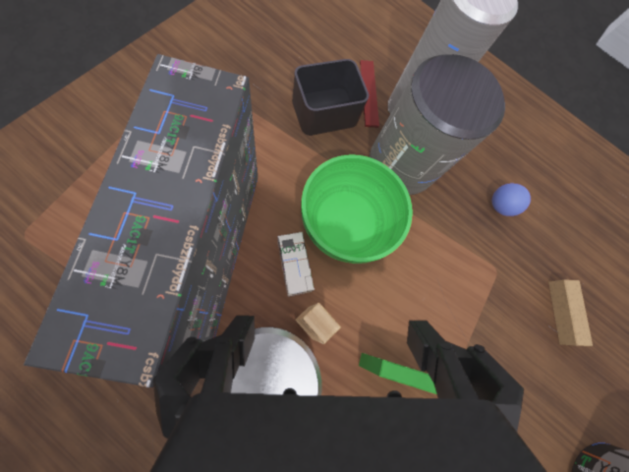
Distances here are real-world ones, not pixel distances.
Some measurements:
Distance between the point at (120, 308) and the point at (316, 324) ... 11.9 cm
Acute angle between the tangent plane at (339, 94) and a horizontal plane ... 1 degree
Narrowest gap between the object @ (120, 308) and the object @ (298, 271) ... 3.2 cm
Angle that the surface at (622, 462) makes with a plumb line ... 0 degrees
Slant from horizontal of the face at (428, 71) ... 1 degree
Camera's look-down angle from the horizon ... 73 degrees
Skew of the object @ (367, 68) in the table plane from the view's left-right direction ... 89 degrees
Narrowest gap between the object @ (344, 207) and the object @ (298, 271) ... 0.4 cm
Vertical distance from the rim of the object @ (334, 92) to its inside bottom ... 3.8 cm
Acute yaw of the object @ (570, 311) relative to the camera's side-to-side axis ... 88 degrees
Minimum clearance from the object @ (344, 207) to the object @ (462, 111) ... 0.8 cm
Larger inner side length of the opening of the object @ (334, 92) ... 6.1 cm
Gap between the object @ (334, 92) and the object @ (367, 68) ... 0.7 cm
